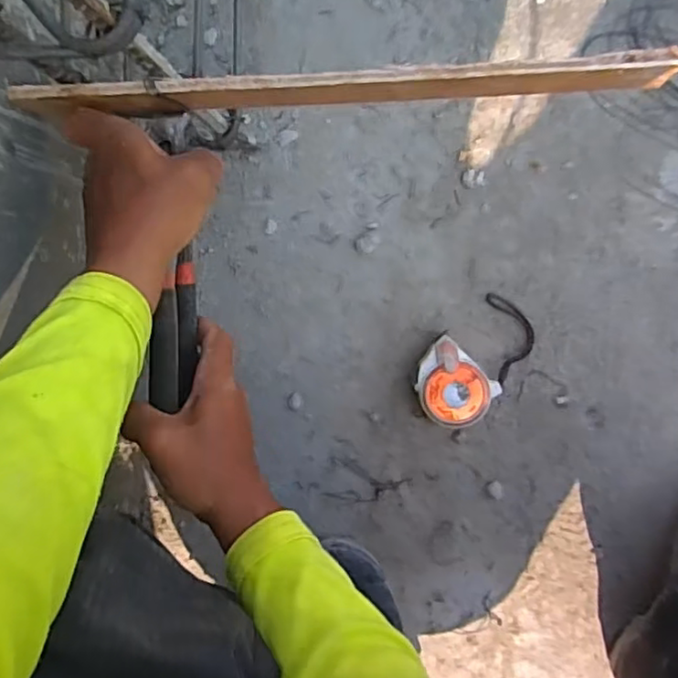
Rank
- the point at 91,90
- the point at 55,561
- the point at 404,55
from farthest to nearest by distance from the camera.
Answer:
the point at 404,55 > the point at 91,90 > the point at 55,561

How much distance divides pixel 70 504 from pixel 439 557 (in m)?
0.447

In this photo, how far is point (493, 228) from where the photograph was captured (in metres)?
0.602

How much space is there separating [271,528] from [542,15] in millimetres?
495

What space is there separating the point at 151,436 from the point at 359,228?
0.318 meters

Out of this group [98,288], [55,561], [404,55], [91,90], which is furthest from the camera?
[404,55]

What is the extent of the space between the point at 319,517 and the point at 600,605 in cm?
28.0

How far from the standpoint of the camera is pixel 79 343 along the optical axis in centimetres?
28.7

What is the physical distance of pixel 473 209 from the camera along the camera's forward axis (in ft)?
1.966

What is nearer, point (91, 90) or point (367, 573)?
point (91, 90)

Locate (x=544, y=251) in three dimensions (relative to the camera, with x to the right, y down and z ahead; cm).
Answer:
(18.6, -7.9, 60.3)

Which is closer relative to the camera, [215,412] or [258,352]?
[215,412]

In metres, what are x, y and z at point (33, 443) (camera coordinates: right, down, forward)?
(-0.127, 0.043, 0.253)

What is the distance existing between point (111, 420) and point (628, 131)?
506 millimetres

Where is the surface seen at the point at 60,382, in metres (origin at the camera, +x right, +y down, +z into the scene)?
(-0.124, 0.019, 0.274)

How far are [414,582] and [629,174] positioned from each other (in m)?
0.431

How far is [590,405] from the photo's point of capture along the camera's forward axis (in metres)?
0.607

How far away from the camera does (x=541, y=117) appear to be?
0.589 m

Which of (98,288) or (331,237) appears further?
(331,237)

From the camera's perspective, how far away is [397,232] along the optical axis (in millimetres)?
603

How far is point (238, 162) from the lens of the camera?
23.76 inches

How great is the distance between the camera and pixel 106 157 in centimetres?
36.2

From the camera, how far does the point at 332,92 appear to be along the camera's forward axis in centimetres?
36.8
